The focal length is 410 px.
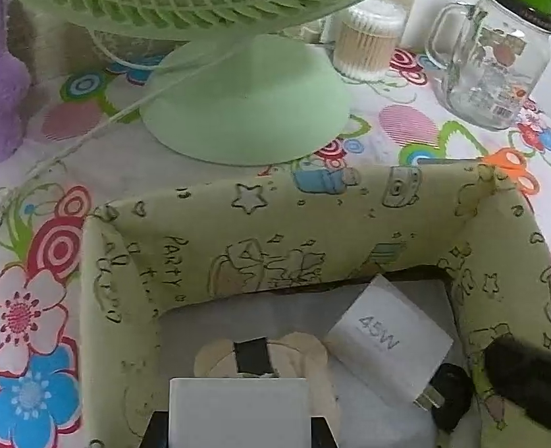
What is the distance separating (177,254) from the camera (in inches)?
6.87

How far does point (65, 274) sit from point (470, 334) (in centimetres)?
25.0

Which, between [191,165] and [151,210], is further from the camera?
[191,165]

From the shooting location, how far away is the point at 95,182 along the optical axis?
279 millimetres

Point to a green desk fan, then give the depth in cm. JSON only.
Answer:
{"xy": [243, 103], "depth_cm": 30.2}

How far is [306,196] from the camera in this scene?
0.16 metres

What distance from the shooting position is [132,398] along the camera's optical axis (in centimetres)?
13.0

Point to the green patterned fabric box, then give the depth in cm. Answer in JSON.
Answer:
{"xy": [284, 229], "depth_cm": 17.4}

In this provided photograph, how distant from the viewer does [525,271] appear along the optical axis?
16.5 cm

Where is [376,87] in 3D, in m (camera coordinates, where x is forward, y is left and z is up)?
(0.369, -0.098, 0.135)

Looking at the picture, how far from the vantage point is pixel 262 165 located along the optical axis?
0.30m

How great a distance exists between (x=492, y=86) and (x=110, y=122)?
13.00 inches

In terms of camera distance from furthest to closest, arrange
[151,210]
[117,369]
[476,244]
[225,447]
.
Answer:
1. [476,244]
2. [151,210]
3. [117,369]
4. [225,447]

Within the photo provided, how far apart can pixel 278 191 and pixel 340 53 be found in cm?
26.4

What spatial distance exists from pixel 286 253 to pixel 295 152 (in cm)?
13.3

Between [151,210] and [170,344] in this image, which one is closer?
[151,210]

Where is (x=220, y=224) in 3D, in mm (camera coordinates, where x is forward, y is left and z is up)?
(162, 22, 0)

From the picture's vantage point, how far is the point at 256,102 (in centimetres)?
30.4

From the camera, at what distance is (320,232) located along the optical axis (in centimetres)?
18.2
